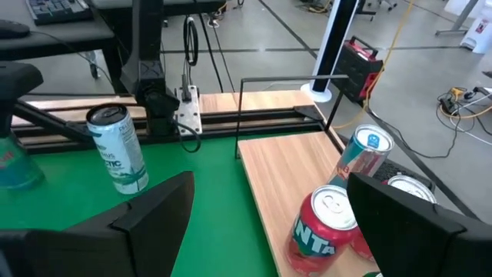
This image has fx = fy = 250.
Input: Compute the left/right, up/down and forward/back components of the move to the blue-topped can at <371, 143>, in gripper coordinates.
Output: The fingertips will meet the blue-topped can at <371, 143> after a gripper-frame move of 15.0 cm right, 6.4 cm down and 20.7 cm forward.
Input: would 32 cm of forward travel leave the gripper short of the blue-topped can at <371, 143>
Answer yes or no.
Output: No.
